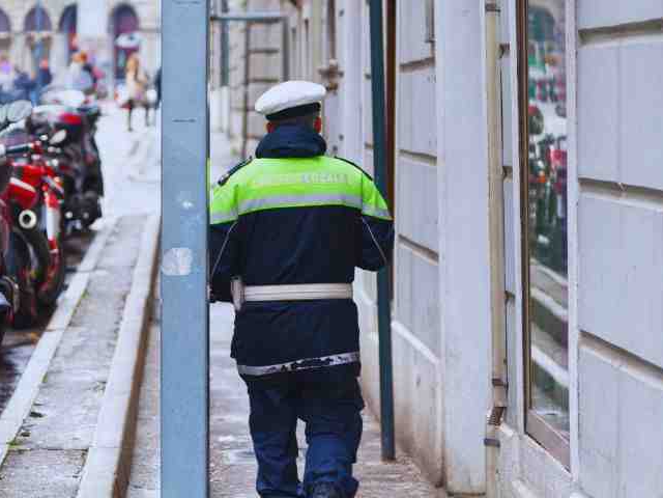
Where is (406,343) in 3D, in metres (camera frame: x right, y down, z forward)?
(0.35, 0.45, 8.02)

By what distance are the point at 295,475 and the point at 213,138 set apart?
33679 millimetres

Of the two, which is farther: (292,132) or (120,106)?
(120,106)

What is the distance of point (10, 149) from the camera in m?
9.97

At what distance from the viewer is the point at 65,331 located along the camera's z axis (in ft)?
35.6

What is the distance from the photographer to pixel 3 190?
9992 mm

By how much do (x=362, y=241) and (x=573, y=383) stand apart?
3.47 ft

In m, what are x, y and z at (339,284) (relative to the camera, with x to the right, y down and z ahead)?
(0.03, 0.12, 5.77)

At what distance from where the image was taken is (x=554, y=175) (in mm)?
5875

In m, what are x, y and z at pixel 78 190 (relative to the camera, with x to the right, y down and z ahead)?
(-2.42, -0.56, 16.30)

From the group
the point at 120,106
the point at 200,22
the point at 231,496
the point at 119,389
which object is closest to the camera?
the point at 200,22

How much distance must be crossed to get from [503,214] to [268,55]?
21.4m

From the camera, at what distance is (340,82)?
12.0 m

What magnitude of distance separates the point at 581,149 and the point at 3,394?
16.1 ft

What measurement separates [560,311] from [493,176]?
3.89 ft

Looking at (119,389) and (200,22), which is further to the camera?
(119,389)

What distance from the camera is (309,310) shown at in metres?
5.70

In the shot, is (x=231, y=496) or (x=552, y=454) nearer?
(x=552, y=454)

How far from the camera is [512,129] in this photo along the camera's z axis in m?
6.28

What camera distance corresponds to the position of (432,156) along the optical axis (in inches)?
292

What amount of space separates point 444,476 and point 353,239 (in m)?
1.56

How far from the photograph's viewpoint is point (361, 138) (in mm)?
10508

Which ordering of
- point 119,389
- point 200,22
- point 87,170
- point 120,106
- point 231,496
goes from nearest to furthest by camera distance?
point 200,22
point 231,496
point 119,389
point 87,170
point 120,106
